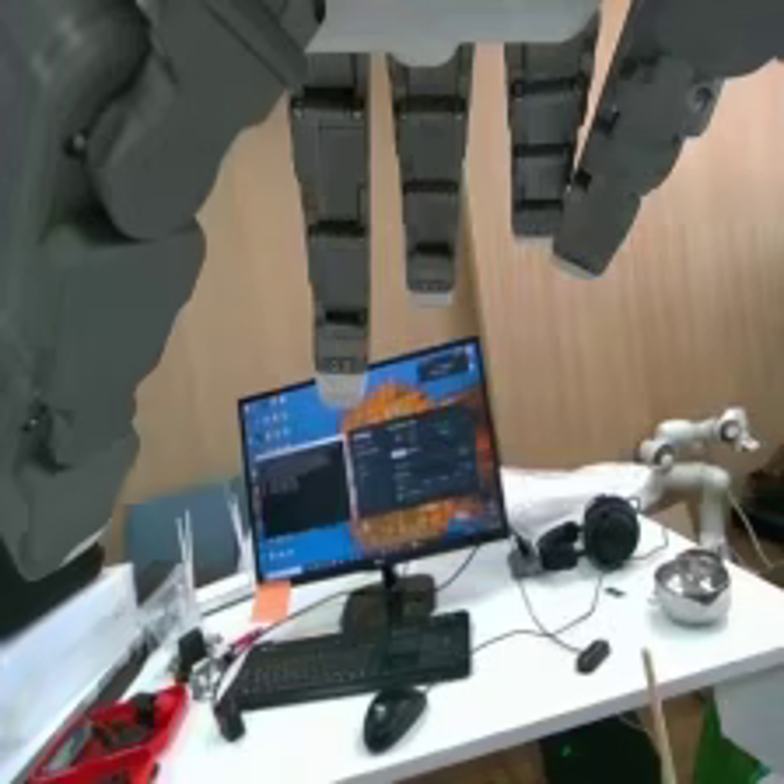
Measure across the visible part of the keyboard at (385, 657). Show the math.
True size ≈ 43.0 cm
Edges: (234, 683), (472, 643)
Apparent size = √((472 − 234)² + (683 − 643)²) = 241 px
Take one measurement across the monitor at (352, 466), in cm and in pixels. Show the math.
True size ≈ 52.7 cm
Edges: (248, 487), (492, 440)
Apparent size = √((492 − 248)² + (487 − 440)²) = 248 px
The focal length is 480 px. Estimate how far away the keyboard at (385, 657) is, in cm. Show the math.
Distance from the camera = focal length × true size ÷ apparent size = 480 × 43.0 ÷ 241 = 85.6 cm
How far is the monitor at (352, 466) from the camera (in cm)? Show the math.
Distance from the camera = focal length × true size ÷ apparent size = 480 × 52.7 ÷ 248 = 102.0 cm
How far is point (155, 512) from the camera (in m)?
2.382
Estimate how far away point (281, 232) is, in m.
2.569
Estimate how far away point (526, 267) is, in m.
2.515
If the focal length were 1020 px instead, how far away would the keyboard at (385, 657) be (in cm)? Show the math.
Distance from the camera = focal length × true size ÷ apparent size = 1020 × 43.0 ÷ 241 = 182.0 cm
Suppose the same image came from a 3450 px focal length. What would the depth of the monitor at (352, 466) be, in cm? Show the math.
Distance from the camera = focal length × true size ÷ apparent size = 3450 × 52.7 ÷ 248 = 733.1 cm
